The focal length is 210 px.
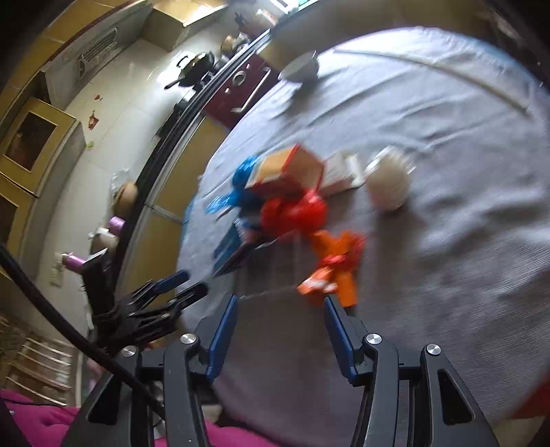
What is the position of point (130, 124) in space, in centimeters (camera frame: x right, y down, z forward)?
(-88.5, -70.9, 89.2)

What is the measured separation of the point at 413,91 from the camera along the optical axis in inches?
7.39

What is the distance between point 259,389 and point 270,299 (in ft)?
0.35

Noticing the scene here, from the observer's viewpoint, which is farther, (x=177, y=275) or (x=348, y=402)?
(x=177, y=275)

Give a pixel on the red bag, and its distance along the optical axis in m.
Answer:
(292,213), 0.197 m

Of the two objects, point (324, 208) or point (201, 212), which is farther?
point (201, 212)

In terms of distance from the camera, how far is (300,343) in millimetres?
186

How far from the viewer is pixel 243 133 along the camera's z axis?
1.775 feet

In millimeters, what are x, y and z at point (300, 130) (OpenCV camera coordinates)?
(41, -198, 334)

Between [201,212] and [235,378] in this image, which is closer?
[235,378]

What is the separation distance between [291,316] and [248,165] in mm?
202

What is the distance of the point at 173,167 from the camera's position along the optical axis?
2.096 feet

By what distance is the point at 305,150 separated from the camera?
0.679 feet

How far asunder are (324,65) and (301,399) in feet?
2.17

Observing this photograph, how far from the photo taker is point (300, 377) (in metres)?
0.17

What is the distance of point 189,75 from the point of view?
83.8 centimetres

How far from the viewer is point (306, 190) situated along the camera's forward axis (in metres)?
0.20

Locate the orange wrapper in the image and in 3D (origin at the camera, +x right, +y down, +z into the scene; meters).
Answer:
(338, 268), at (0.050, 0.021, 0.169)

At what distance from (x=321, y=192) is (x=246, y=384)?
239 mm
